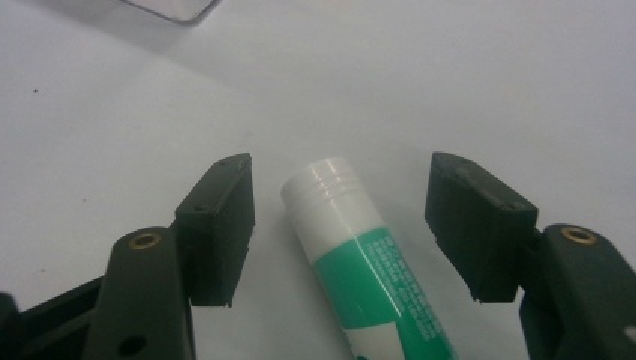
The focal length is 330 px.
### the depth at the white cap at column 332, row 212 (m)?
0.095 m

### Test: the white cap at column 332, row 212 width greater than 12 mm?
Yes

